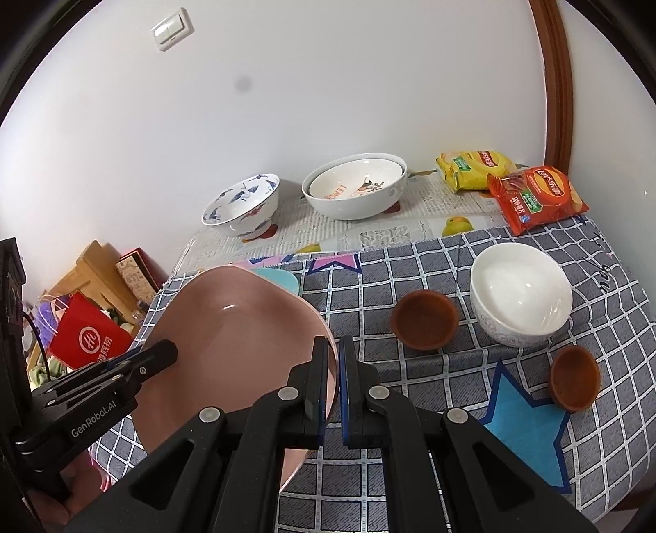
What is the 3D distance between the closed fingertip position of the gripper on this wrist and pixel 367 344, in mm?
156

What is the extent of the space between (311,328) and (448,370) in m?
0.165

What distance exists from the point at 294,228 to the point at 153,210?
1.569 feet

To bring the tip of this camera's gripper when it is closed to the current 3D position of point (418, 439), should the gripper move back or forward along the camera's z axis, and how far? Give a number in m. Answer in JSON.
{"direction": "back", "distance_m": 0.074}

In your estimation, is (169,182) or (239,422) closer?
(239,422)

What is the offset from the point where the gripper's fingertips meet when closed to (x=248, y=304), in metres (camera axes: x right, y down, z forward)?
(-0.058, -0.020, 0.032)

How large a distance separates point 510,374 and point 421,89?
1.691 ft

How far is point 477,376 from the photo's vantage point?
0.211 metres

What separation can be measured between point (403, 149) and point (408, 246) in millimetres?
269

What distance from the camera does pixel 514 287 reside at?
0.239 m

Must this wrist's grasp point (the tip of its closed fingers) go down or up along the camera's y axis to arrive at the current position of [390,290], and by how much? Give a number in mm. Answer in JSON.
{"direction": "up", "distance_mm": 23}

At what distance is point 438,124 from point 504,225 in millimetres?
271

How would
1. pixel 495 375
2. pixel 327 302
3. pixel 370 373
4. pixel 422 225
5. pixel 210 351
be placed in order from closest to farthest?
pixel 370 373 → pixel 210 351 → pixel 495 375 → pixel 327 302 → pixel 422 225

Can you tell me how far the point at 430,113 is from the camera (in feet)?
1.373

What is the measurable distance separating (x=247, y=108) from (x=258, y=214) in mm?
246

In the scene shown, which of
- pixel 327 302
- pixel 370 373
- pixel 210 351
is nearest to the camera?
pixel 370 373

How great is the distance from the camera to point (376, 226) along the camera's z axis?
0.402m

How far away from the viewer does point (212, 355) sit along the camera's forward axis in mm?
159

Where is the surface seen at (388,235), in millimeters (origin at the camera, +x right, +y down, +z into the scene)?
(85, -68, 380)

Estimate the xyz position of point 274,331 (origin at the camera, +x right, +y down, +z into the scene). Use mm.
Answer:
(-37, 32, 151)

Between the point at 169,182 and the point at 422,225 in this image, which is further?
the point at 169,182

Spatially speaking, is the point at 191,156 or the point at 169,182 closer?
the point at 191,156

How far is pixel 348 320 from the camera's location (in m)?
0.302

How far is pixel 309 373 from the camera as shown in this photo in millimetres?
92

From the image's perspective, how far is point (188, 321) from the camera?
16.3 cm

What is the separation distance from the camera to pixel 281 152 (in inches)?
19.59

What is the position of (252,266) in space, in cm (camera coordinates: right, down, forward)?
(-13.7, -2.1, 41.1)
